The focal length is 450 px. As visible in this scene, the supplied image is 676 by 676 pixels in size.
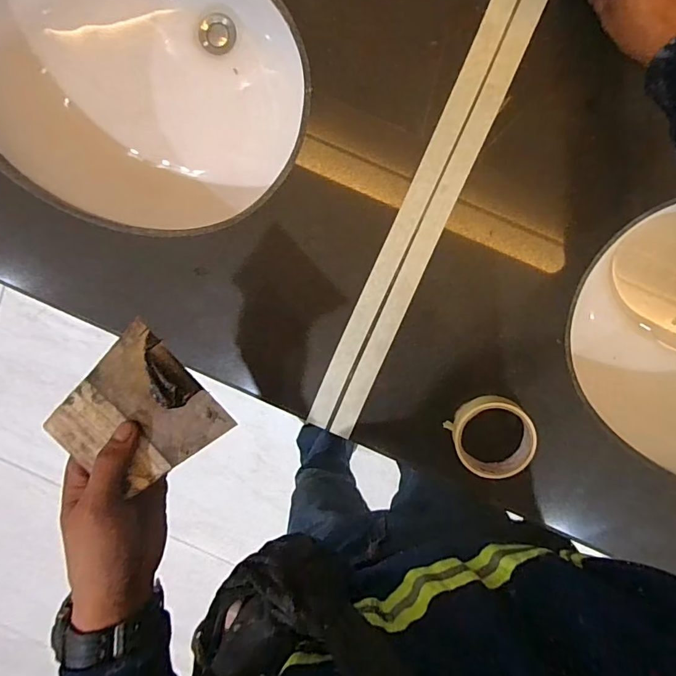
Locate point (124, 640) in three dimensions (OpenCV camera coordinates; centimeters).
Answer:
(-15.1, 21.3, 34.0)

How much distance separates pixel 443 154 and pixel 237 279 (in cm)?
27.2

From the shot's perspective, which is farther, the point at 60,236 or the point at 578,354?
the point at 578,354

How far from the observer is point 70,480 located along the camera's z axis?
34.7 centimetres

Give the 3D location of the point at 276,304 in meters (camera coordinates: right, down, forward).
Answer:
(-0.071, -0.040, 0.525)

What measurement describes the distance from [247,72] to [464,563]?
2.240ft

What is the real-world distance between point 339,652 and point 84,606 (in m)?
0.180

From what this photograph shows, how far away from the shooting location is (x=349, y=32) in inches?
17.68

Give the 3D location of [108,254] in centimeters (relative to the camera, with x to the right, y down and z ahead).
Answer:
(-27.2, -10.1, 53.9)

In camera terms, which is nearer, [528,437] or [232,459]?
[528,437]

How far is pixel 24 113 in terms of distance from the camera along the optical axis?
603 mm

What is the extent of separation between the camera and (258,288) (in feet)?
1.725

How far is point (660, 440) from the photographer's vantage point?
1.965ft

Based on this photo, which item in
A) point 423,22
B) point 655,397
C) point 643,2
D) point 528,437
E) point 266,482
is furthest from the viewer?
point 266,482

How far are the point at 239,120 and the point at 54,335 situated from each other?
4.260 feet

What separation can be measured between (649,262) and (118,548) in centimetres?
69.2

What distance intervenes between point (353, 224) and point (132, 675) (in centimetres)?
42.9

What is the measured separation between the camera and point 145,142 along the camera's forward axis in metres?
0.660

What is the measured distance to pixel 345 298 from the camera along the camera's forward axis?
513mm

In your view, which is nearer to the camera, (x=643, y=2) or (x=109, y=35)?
(x=643, y=2)

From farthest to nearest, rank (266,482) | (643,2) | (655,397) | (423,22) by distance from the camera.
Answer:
1. (266,482)
2. (655,397)
3. (423,22)
4. (643,2)

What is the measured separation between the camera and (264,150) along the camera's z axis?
64.5cm

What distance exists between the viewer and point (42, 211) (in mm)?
536
